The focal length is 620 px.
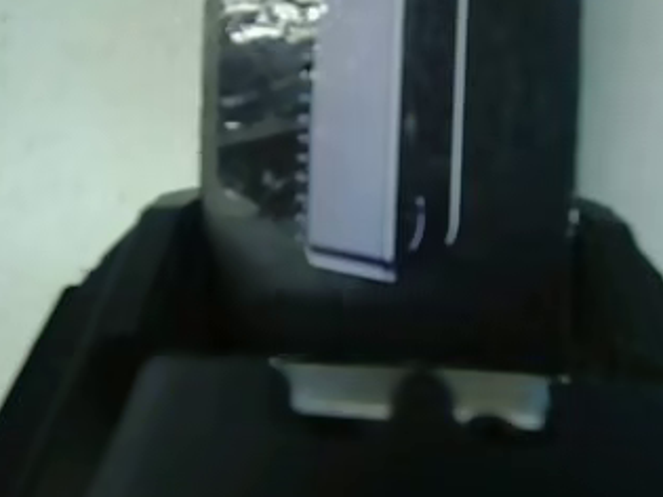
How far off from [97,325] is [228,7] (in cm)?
5.8

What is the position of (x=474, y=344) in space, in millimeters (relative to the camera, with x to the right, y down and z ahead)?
(22, 15, 93)

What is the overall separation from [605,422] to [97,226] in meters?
0.133

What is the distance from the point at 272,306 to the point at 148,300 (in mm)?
21

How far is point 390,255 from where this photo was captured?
96mm

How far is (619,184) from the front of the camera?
142 mm

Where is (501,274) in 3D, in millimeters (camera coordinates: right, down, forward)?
(26, 4, 93)

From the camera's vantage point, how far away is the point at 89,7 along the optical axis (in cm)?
16.9

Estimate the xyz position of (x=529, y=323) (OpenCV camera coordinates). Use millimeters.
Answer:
(30, 11, 92)

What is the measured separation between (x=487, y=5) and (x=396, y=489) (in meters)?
0.077

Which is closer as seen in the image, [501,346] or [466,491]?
[466,491]

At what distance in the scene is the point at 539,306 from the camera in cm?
9.2

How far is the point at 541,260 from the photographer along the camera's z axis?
0.305 feet

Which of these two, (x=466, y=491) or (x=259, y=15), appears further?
(x=259, y=15)

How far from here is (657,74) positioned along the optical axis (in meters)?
0.144

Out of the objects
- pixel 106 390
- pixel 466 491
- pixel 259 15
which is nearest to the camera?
pixel 466 491

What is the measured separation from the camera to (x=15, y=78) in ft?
0.546

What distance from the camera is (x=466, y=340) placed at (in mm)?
93

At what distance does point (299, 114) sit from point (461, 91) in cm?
2.6

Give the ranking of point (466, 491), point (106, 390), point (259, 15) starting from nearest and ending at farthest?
point (466, 491) → point (106, 390) → point (259, 15)

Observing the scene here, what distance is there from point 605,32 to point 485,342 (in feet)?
0.321

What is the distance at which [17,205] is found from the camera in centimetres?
16.0
